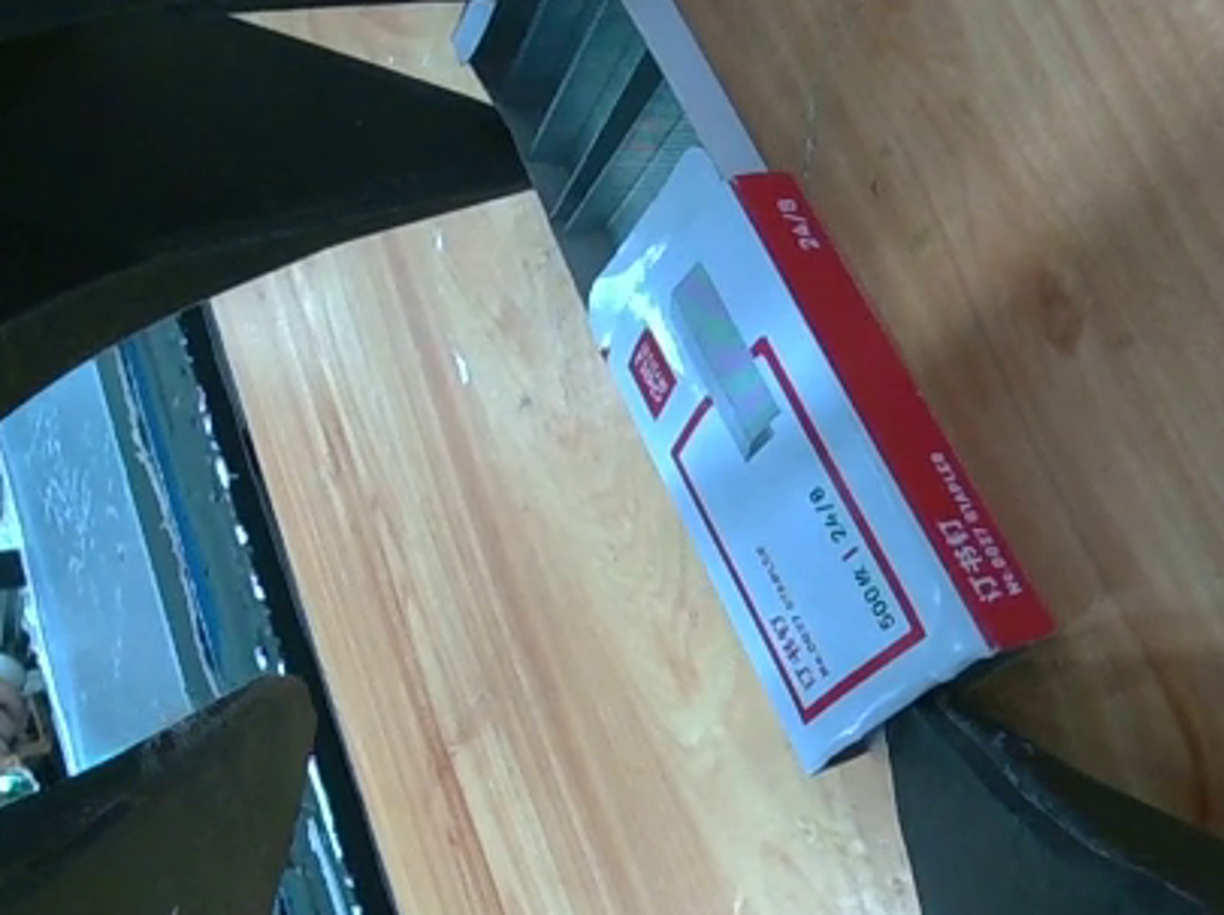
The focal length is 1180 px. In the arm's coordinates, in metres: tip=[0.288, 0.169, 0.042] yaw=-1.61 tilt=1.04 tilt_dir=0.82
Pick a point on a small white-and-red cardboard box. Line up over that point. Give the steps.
Small white-and-red cardboard box: at (862, 569)
Where the gripper would land: (796, 651)
Error right in the picture ≈ 0.024 m
Error up in the picture ≈ 0.021 m
Picture right, in the arm's axes = (cos(yaw), sin(yaw)) = (cos(-1.61), sin(-1.61)) = (-0.039, -0.999)
Picture up, in the arm's axes = (-sin(yaw), cos(yaw)) = (0.999, -0.039)
Move = error right * picture right + error up * picture up = 0.024 * (-0.039, -0.999) + 0.021 * (0.999, -0.039) = (0.020, -0.025) m
New position = tip + move = (0.288, 0.169) + (0.020, -0.025) = (0.308, 0.144) m
Length of the move = sqrt(0.020^2 + (-0.025)^2) = 0.032 m
Lined up before the move (within 0.02 m)? 0.032 >= 0.02, so no
